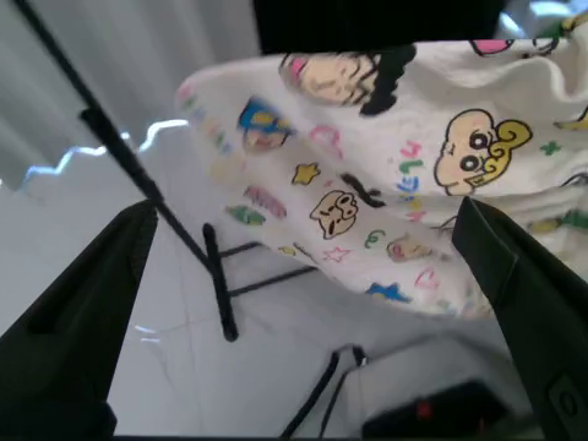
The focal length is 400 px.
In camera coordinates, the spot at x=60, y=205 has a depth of 142.8 centimeters.
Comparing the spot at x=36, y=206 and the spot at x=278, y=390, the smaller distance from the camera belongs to the spot at x=278, y=390.
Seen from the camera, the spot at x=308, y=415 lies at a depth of 102.2 centimeters.
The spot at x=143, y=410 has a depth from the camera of 107.3 centimeters.
